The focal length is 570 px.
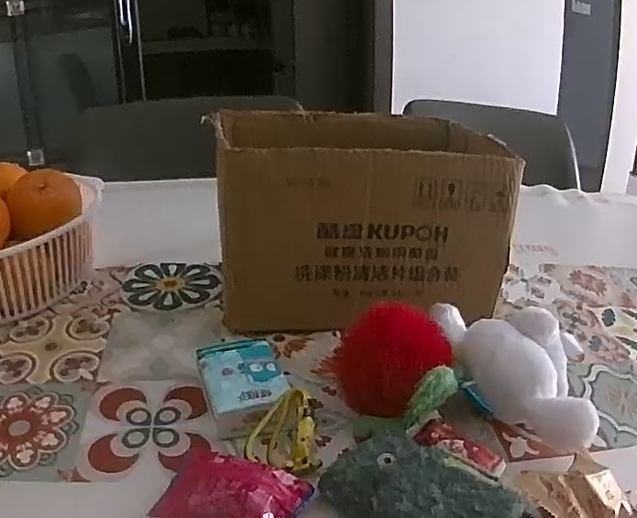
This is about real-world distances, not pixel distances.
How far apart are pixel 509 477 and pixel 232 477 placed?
0.179m

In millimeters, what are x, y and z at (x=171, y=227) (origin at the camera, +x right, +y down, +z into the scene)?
(-170, -39, 649)

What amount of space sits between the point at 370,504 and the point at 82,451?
182 millimetres

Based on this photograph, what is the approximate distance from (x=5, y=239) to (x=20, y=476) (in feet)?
0.718

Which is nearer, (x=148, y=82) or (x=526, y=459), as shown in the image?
(x=526, y=459)

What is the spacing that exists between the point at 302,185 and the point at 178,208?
13.82 inches

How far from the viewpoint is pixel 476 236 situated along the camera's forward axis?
43.5cm

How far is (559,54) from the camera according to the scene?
65.85 inches

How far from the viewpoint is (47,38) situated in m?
1.486

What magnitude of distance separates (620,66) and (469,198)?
3058mm

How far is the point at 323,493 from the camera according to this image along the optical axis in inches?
11.58

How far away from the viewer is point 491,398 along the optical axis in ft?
1.151

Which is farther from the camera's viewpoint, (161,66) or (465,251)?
(161,66)

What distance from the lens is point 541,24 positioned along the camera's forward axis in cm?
162.4

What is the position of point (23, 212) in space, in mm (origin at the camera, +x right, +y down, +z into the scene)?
(-248, -48, 435)

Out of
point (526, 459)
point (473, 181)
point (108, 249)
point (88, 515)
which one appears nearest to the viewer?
point (88, 515)

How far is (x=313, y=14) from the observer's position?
5.667ft

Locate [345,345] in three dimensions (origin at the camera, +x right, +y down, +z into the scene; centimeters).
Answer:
(1.7, 5.4, 35.8)

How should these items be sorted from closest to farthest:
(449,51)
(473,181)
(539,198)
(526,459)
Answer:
1. (526,459)
2. (473,181)
3. (539,198)
4. (449,51)

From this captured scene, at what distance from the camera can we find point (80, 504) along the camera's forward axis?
0.903 feet

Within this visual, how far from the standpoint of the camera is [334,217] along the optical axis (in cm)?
41.0

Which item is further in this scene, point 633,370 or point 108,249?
point 108,249

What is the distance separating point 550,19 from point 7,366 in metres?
1.824
